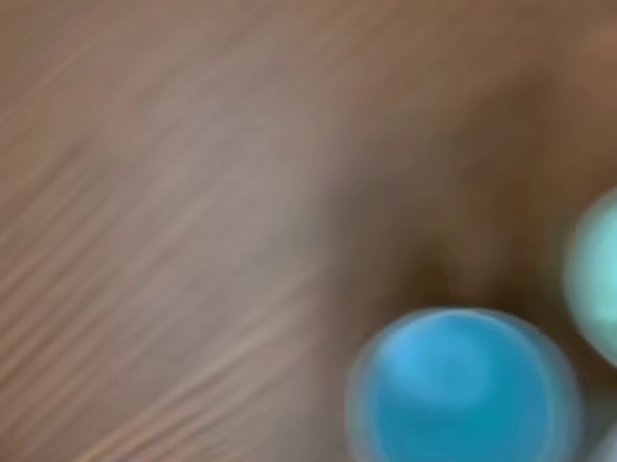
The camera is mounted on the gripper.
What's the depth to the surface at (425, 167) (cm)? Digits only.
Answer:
37.2
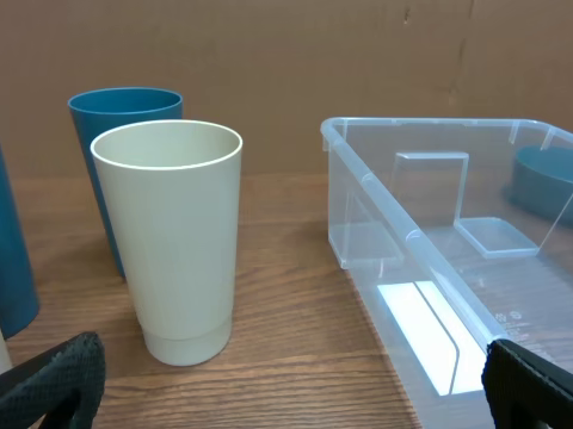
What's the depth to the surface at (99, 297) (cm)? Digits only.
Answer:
35.9
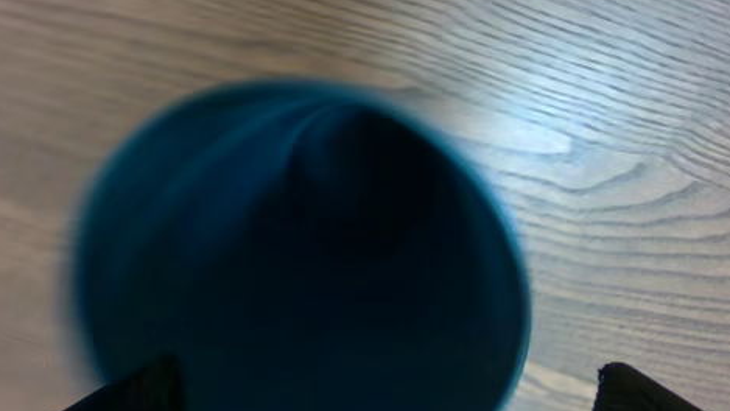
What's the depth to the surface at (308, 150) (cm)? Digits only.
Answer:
25.8
